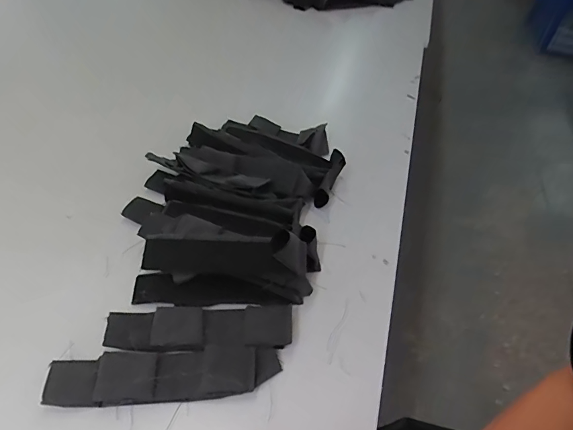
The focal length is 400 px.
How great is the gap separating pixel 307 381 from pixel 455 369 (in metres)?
1.077

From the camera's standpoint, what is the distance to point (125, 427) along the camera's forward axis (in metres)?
0.372

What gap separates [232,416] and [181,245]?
0.653 ft

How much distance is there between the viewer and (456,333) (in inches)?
53.90

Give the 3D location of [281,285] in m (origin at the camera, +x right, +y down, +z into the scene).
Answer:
(-0.006, 0.082, 0.465)

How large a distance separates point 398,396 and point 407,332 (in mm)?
212

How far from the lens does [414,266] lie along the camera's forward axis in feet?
4.841

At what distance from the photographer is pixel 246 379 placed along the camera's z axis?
0.395 meters

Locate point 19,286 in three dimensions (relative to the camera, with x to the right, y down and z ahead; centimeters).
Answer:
(-32.8, 8.8, 49.1)

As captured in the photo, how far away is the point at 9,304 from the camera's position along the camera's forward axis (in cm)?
48.0

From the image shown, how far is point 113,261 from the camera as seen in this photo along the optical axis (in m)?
0.504

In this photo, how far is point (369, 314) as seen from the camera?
0.493 m

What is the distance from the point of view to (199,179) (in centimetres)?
57.5

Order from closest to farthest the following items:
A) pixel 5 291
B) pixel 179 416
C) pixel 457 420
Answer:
pixel 179 416, pixel 5 291, pixel 457 420

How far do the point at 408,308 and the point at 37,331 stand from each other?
3.915ft

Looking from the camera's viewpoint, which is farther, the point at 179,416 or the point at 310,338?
the point at 310,338

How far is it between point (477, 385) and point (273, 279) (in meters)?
1.104

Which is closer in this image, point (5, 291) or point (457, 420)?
point (5, 291)

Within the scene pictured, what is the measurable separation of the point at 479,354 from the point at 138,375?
1.242 metres

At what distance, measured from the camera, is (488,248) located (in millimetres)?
1601

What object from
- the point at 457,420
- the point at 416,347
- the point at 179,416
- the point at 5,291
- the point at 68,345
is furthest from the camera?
the point at 416,347

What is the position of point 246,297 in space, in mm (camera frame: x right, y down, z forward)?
(-48, 97, 471)
